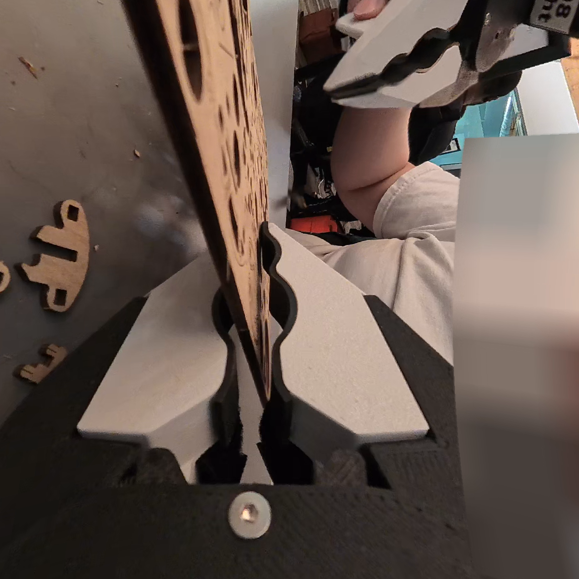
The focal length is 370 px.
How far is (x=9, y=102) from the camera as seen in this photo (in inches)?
3.26

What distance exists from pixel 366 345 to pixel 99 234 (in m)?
0.09

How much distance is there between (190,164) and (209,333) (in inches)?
1.75

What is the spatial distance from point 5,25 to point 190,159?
3.24 inches

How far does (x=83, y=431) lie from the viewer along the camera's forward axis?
64mm

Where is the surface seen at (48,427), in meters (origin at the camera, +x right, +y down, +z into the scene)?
(-0.043, 0.024, 0.064)

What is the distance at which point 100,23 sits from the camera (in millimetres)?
111

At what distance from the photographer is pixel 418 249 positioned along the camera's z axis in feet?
1.26

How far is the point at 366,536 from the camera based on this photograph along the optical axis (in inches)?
2.04

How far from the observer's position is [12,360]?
8.4 centimetres

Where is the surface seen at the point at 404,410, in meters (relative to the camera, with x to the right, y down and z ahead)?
(0.021, 0.022, 0.072)

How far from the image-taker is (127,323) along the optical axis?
0.09 metres

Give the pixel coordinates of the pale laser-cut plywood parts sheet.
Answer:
[217,107]

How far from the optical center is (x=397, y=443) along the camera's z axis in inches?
2.64
